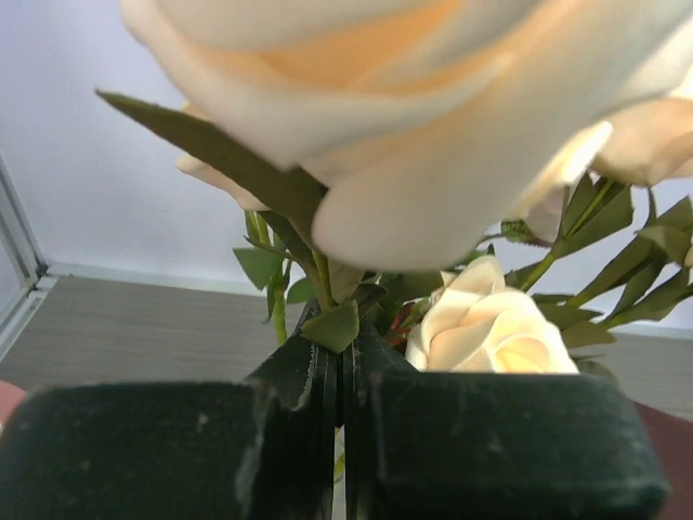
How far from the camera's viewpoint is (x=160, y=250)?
63.9 centimetres

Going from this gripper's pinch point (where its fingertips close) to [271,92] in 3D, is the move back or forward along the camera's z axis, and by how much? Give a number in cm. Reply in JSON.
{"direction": "back", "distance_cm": 8.1}

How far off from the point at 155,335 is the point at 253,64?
573 mm

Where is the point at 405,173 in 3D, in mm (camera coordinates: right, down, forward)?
(10, -15, 72)

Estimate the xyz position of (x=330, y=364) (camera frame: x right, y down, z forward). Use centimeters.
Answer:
(-0.4, 2.3, 9.6)

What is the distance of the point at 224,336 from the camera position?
0.588m

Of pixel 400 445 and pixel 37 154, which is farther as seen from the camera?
pixel 37 154

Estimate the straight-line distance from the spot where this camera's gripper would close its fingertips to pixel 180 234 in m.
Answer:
0.532

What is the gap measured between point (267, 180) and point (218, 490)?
0.063 m

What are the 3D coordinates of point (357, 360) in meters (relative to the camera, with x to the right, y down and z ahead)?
(0.002, 0.022, 0.094)

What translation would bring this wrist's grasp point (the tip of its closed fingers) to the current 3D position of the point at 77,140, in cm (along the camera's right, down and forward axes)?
(-33.2, -17.0, 37.3)

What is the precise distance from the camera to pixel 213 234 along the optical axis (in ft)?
2.033

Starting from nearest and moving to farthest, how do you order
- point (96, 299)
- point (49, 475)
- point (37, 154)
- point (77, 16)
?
1. point (49, 475)
2. point (77, 16)
3. point (37, 154)
4. point (96, 299)

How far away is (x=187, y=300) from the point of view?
62.5 centimetres

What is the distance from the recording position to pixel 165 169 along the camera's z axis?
21.66 inches

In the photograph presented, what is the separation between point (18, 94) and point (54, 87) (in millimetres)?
45

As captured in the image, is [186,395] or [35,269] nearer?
[186,395]

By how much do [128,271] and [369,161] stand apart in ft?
2.202

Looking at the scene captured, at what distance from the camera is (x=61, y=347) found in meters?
0.534

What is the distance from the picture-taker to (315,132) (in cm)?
7.1

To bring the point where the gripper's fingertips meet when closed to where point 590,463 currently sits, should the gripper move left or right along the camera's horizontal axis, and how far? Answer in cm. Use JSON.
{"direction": "right", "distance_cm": 2.1}

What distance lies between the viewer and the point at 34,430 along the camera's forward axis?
0.104 ft

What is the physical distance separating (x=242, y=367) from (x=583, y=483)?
1.844 ft

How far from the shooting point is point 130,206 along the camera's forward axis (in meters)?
0.588

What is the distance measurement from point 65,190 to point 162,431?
2.167ft

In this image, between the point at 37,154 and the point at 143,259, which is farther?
the point at 143,259

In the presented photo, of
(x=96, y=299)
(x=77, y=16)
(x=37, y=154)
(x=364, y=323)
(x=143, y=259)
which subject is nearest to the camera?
(x=364, y=323)
